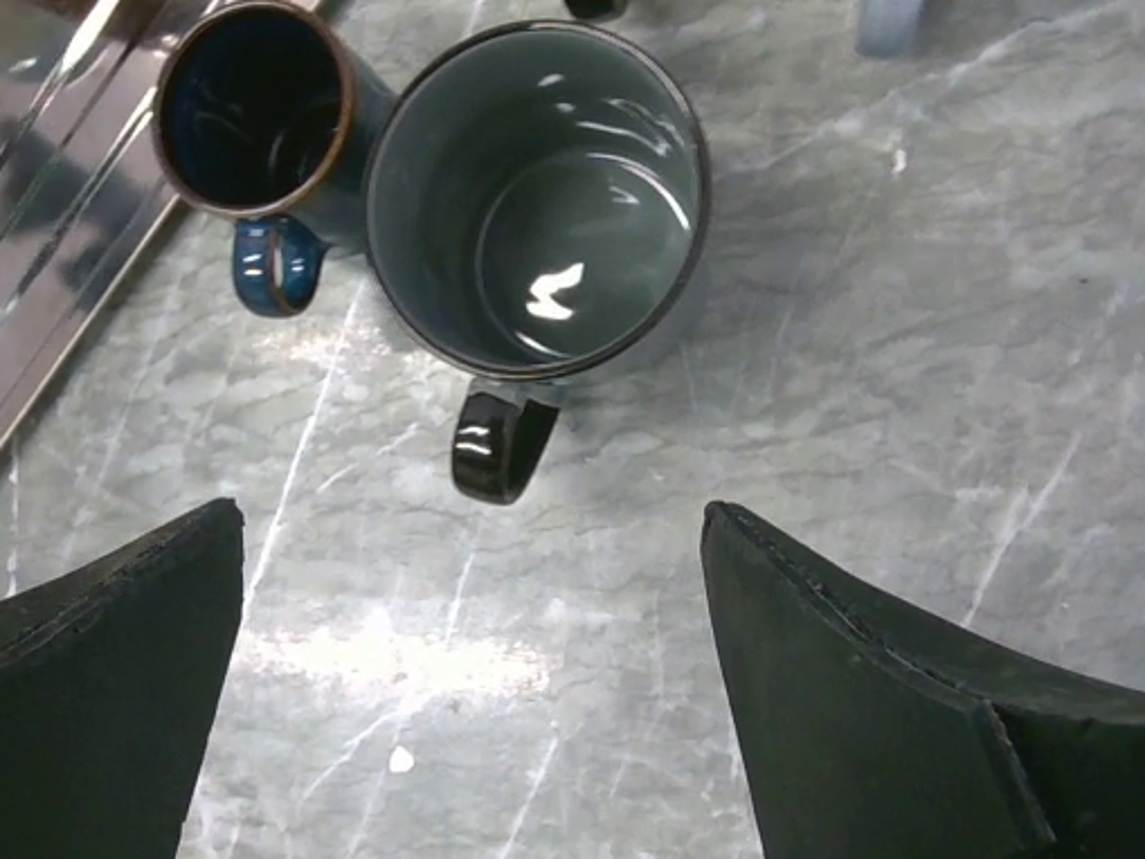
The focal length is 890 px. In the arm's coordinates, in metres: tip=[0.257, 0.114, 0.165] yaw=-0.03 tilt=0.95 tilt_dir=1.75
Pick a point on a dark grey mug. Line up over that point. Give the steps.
Dark grey mug: at (543, 194)
Spot straight below the gripper: (620, 486)
Error right in the picture ≈ -0.025 m
Error up in the picture ≈ 0.099 m
Picture right, in the arm's axes = (cos(yaw), sin(yaw)) = (cos(-0.03), sin(-0.03)) = (1.000, -0.030)
Picture up, in the arm's axes = (-sin(yaw), cos(yaw)) = (0.030, 1.000)
Move = error right × picture right + error up × picture up = -0.025 × (1.000, -0.030) + 0.099 × (0.030, 1.000) = (-0.022, 0.100) m
New position = tip + move = (0.257, 0.114) + (-0.022, 0.100) = (0.235, 0.214) m
Length of the move = √((-0.022)² + 0.100²) = 0.102 m
Lined up before moving (within 0.02 m)? 0.102 ≥ 0.02, so no
